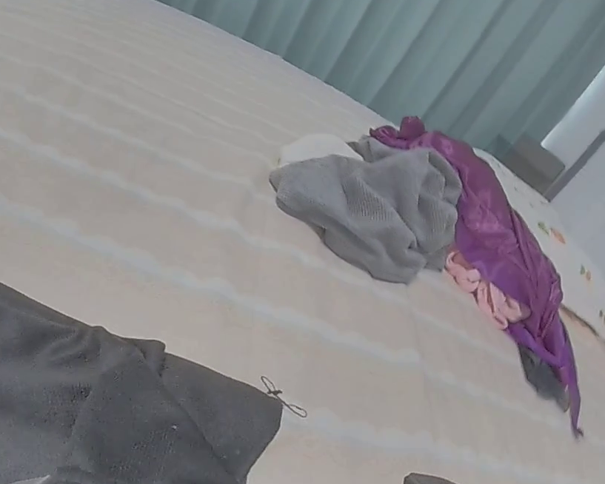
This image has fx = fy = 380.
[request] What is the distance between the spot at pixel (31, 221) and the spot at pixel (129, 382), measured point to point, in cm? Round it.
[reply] 13 centimetres
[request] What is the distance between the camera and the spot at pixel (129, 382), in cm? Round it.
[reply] 15 centimetres
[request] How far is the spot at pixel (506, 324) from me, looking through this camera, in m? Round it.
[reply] 0.49 metres
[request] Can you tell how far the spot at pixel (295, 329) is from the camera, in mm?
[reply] 264 millimetres
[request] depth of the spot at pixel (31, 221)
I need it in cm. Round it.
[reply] 21 centimetres
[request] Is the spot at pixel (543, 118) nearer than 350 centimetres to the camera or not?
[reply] Yes
